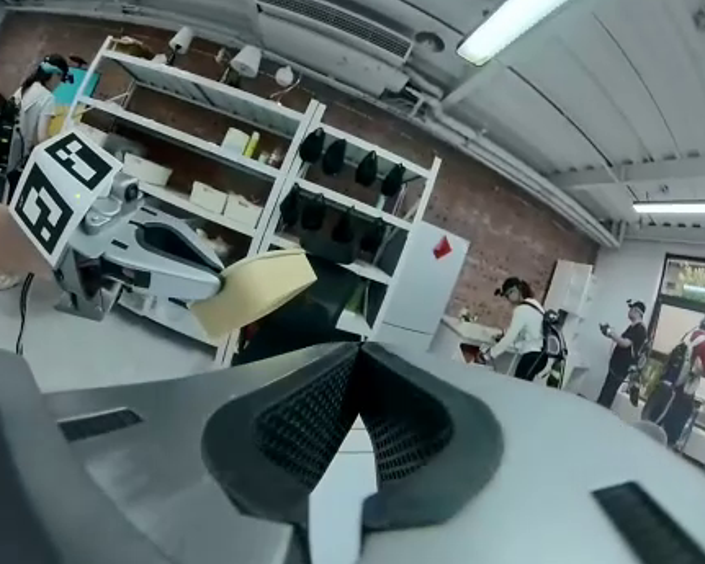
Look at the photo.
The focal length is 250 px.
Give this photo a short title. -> Robot Grippers in a Busy Workshop
distance from camera to point (x=298, y=33) (m)? Use a full sentence. -> The camera is separated from point (x=298, y=33) by 1.36 m.
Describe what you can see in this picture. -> Your gripper is in the foreground, another gripper with black-and-white markers holds a pale yellow object, and behind them are white shelves, a brick wall and several people at work in a room.
The container at (x=255, y=288) — depth (m)? Use a full sentence. -> Relative to the camera, the container at (x=255, y=288) sits at a depth of 0.24 m.
Estimate the true distance between the container at (x=255, y=288) and point (x=298, y=33). Report lengths in m. Use a full sentence. -> distance from the container at (x=255, y=288) to point (x=298, y=33) is roughly 2.32 m
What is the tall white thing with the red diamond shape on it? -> A white cabinet or fridge
I want to know how far point (x=161, y=182) is from the camera. Report lengths in m. Use a full sentence. -> Seen from the camera, point (x=161, y=182) lies at a depth of 1.60 m.
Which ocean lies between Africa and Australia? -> The Indian Ocean lies between Africa and Australia.
